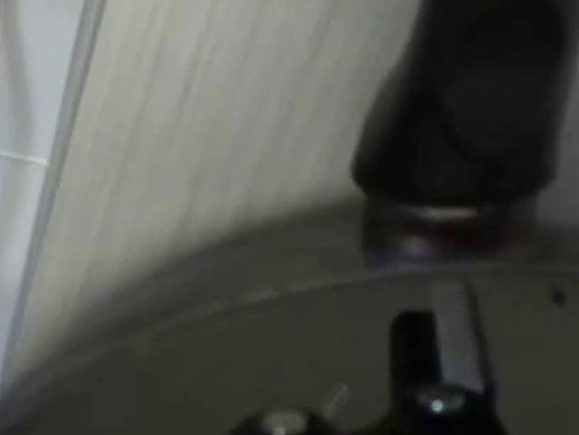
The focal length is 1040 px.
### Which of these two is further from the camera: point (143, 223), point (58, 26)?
point (58, 26)

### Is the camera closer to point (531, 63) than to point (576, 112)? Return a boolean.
true

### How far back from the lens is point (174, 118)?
approx. 27.2 cm

